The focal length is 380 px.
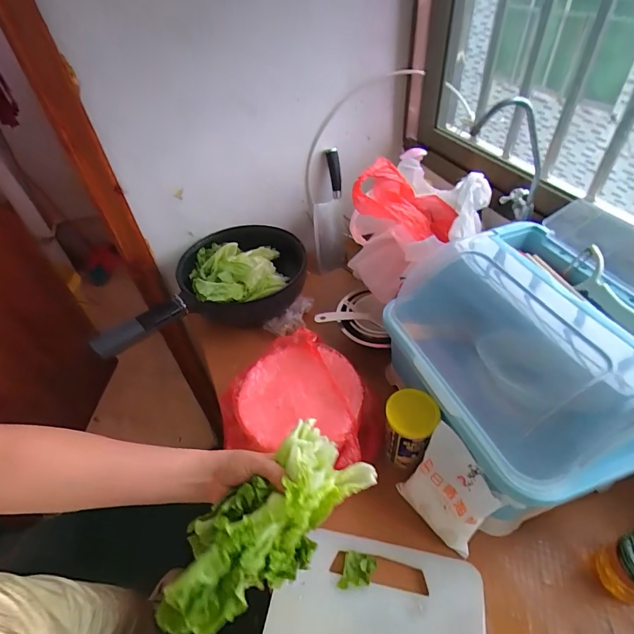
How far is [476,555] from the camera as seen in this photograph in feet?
1.70

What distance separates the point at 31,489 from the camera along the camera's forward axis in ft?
1.20

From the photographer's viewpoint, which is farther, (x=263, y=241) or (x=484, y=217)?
(x=263, y=241)

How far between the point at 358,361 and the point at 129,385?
4.649 feet

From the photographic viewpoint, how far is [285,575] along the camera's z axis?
368mm

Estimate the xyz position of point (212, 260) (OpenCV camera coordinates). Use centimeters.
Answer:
(-22.6, -12.1, 82.4)

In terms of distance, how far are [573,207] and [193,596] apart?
66.2cm

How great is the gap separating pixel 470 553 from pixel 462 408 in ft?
0.68

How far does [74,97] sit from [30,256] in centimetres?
81.1

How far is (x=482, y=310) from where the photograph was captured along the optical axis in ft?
2.00

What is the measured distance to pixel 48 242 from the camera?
1982 millimetres

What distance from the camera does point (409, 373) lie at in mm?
692

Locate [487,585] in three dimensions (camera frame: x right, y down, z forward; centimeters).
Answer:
(22.1, 34.7, 49.4)

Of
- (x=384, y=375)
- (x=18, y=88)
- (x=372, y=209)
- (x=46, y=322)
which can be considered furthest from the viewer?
(x=18, y=88)

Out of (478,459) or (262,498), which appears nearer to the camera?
(262,498)

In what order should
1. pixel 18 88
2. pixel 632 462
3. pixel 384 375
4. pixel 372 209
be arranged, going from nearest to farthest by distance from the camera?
1. pixel 632 462
2. pixel 372 209
3. pixel 384 375
4. pixel 18 88

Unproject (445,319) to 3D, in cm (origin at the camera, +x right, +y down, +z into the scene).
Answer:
(21.8, 0.4, 64.4)

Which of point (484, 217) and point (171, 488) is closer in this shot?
point (171, 488)

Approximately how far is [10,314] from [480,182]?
1.35 m

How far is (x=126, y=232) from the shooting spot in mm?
782

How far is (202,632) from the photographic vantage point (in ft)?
0.96

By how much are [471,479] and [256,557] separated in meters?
0.28

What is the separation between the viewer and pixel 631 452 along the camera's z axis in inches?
17.53
